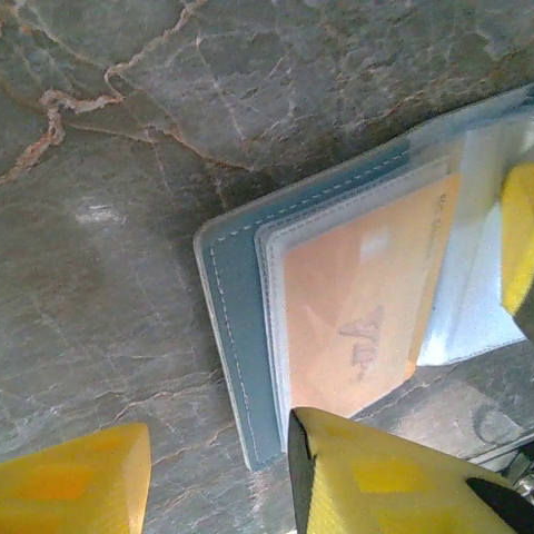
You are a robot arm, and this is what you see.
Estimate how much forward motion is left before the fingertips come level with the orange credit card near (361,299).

1.5in

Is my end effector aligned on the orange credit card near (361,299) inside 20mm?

no

